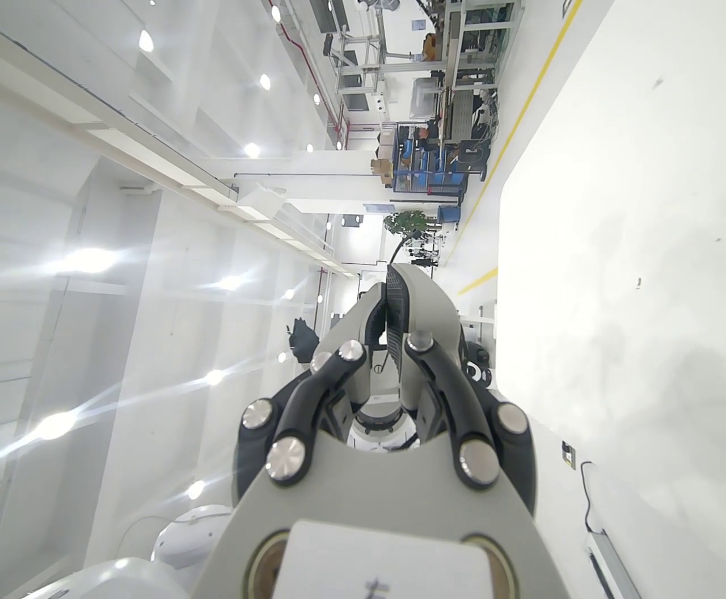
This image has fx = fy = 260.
(1) is the table located at (595, 228) more distant from the lens than pixel (625, 437)
A: No
B: Yes
Solution: B
(2) Is it pixel (164, 387) or pixel (672, 502) that's closer to the camera?
A: pixel (672, 502)
B: pixel (164, 387)
Solution: A
(3) how far away is pixel (595, 95) from the camera in this shot
A: 72.5 centimetres
B: 35.7 centimetres
C: 17.6 centimetres
Solution: B
(4) Depth comparison between pixel (379, 243) and pixel (269, 106): which is farther?
A: pixel (379, 243)
B: pixel (269, 106)
Solution: A
(5) How much distance separates the camera from pixel (587, 368)?
A: 17.5 centimetres
B: 9.3 centimetres
C: 5.0 centimetres
D: 32.7 centimetres
Solution: D
(6) How far apart are pixel (379, 243) and the table located at (595, 228) in real space, point to point?
A: 2607.0 centimetres
B: 1426.2 centimetres
C: 780.2 centimetres
D: 426.8 centimetres
Solution: C
(7) If you measured straight from pixel (595, 95) to pixel (625, 437) with a ruler, what would you get?
A: 43.7 centimetres
B: 24.2 centimetres
C: 142.6 centimetres
D: 79.0 centimetres
Solution: A
